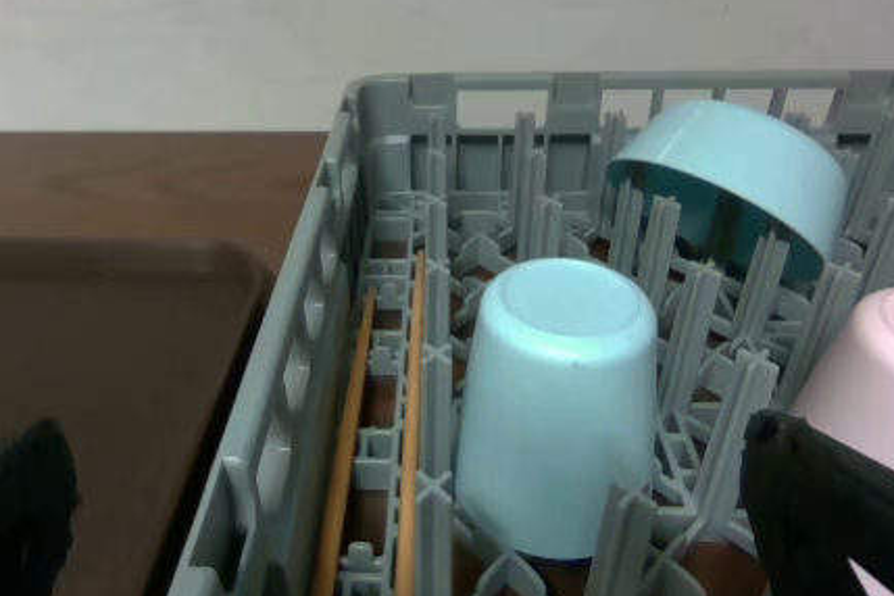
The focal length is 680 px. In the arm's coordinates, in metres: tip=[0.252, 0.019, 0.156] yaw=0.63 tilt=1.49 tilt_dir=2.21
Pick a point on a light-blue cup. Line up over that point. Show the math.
Light-blue cup: at (753, 178)
Where the gripper would land: below the picture
Offset right in the picture ≈ 0.156 m
Offset up in the picture ≈ 0.207 m
Picture right, in the arm's axes = (cos(yaw), sin(yaw)) = (cos(0.63), sin(0.63)) = (0.808, 0.589)
Picture up, in the arm's axes = (-sin(yaw), cos(yaw)) = (-0.589, 0.808)
Move = offset right · picture right + offset up · picture up = 0.156 · (0.808, 0.589) + 0.207 · (-0.589, 0.808) = (0.004, 0.259) m
Goal = tip + move = (0.252, 0.019) + (0.004, 0.259) = (0.256, 0.278) m
Distance to move = √(0.004² + 0.259²) = 0.259 m
Lined up before moving (within 0.02 m)? 0.259 ≥ 0.02, so no
